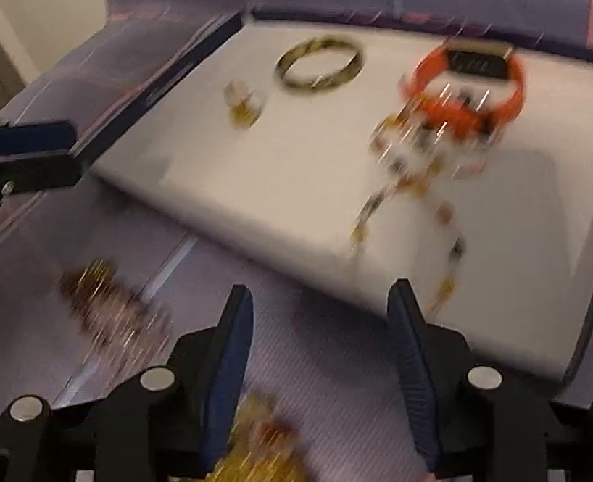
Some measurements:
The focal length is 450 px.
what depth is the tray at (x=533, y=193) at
Close to 189 mm.
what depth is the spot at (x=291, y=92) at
Close to 287 mm.
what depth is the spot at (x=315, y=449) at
Close to 158 mm.
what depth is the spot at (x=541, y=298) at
Close to 161 mm.
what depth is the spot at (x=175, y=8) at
Close to 489 mm.
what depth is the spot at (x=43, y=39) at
Close to 974 mm.
